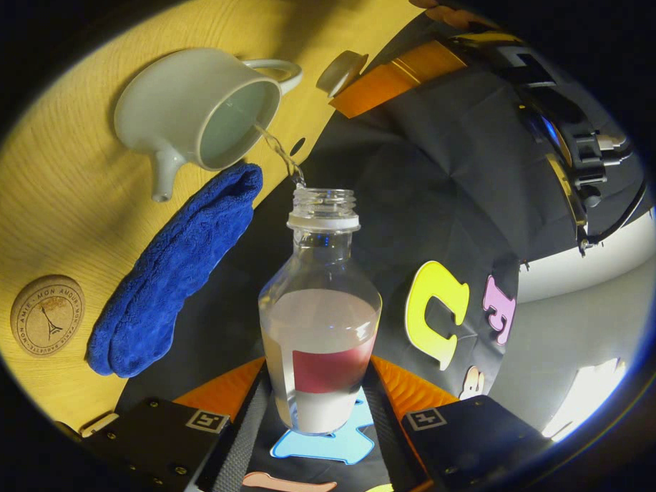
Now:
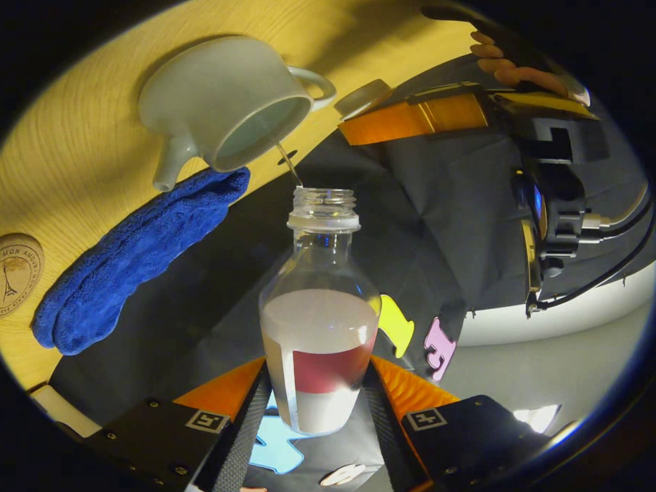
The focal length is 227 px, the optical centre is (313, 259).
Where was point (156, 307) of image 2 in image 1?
[210, 317]
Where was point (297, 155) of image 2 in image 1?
[307, 142]
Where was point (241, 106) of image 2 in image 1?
[204, 105]
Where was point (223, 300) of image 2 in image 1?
hidden
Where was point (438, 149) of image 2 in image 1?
[443, 105]
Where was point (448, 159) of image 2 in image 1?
[456, 113]
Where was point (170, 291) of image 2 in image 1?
[220, 299]
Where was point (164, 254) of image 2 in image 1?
[201, 265]
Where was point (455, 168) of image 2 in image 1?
[466, 120]
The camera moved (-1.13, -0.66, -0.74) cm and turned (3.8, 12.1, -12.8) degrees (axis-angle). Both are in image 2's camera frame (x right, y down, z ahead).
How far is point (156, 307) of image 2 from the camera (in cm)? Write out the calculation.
In image 1: (210, 317)
Lens distortion: too large to triangulate
Depth ≈ 34.5 cm
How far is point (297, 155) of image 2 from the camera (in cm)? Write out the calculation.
In image 1: (307, 142)
Lens distortion: too large to triangulate
Depth ≈ 45.4 cm
